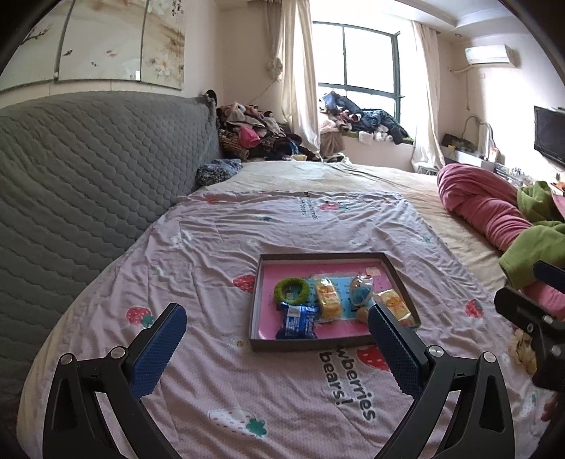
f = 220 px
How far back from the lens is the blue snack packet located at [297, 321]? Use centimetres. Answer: ~34.8 centimeters
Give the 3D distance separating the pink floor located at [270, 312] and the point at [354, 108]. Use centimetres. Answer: ~310.2 centimeters
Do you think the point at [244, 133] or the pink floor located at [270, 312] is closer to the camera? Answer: the pink floor located at [270, 312]
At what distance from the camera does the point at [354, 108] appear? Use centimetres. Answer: ~250.9 centimeters
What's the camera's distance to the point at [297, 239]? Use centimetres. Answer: ~59.9 centimeters
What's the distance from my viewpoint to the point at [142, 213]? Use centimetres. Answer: ~72.0 centimeters
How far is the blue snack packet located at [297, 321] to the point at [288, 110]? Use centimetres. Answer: ~247.1 centimeters
